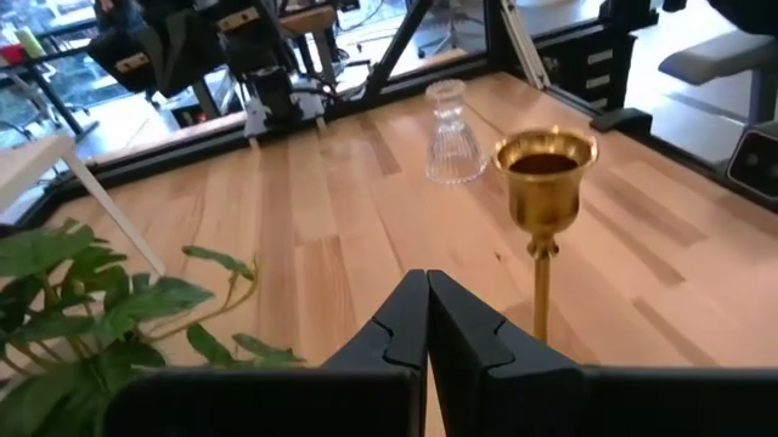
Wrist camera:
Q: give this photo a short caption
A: robot gripper over a wooden tabletop
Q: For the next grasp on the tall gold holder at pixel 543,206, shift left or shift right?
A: Horizontally, the tall gold holder at pixel 543,206 is offset from the gripper to the right.
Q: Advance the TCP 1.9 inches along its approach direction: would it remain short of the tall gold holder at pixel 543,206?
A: No
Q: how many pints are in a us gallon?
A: 8 pints
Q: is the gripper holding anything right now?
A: no, nothing
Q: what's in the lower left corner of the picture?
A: a green leafy plant
